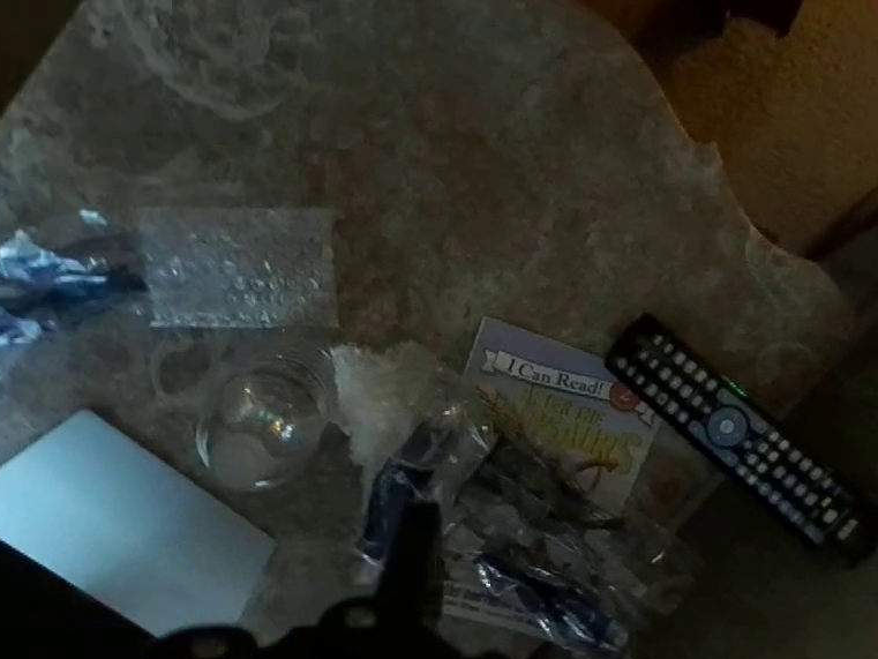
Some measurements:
Q1. Figure out the length of the remote at <700, 402>. In centimeters, please.
A1. around 21.3 centimetres

Q2. How far should the jaws open to grab the remote at <700, 402>? In centimeters, please.
A2. around 4.7 centimetres

Q3. How long is the plastic wrapping at <239, 261> at its longest point? In centimeters, please.
A3. around 12.7 centimetres

Q4. How distant is the plastic wrapping at <239, 261> from the remote at <700, 402>? In centimeters, please.
A4. around 33.0 centimetres

Q5. What distance separates the remote at <700, 402> from the camera? In centimeters, please.
A5. around 56.3 centimetres

Q6. width of the plastic wrapping at <239, 261>? In centimeters, please.
A6. around 8.1 centimetres

